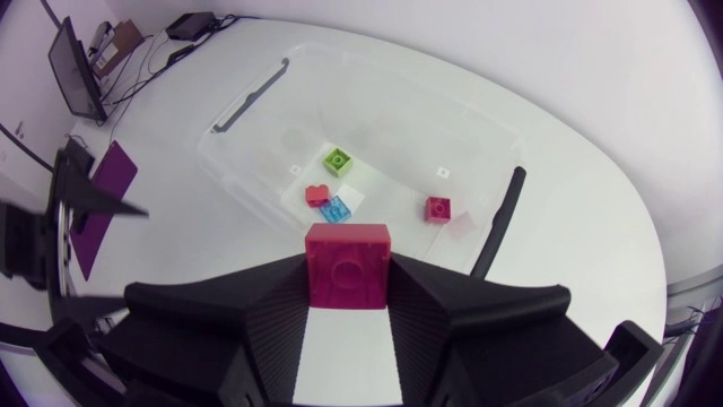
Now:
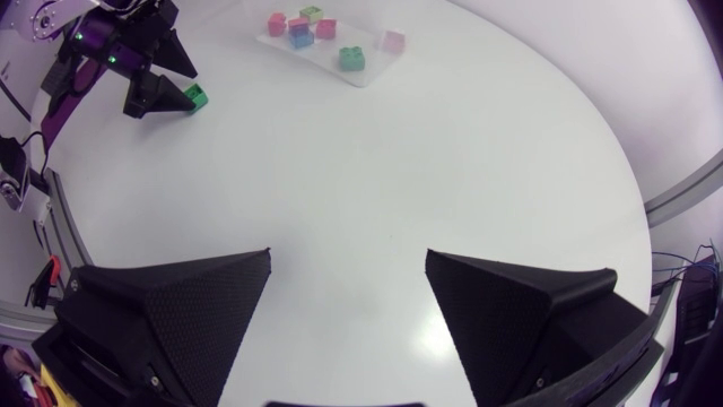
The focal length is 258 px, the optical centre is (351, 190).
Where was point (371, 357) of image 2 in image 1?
out of view
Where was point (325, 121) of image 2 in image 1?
[369, 333]
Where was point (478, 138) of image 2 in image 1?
hidden
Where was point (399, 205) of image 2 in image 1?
hidden
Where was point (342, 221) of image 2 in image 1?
out of view
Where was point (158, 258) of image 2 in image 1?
out of view
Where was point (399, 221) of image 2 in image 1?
out of view
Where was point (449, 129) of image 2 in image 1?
hidden
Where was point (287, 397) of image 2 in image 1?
out of view
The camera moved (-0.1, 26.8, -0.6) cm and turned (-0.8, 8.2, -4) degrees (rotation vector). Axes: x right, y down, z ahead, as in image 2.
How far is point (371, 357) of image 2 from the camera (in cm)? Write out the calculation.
In image 1: out of view, so can't triangulate
Estimated depth ≈ 20.9 cm
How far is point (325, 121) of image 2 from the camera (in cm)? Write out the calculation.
In image 1: (369, 333)
Lens distortion: too large to triangulate
Estimated depth ≈ 30.7 cm
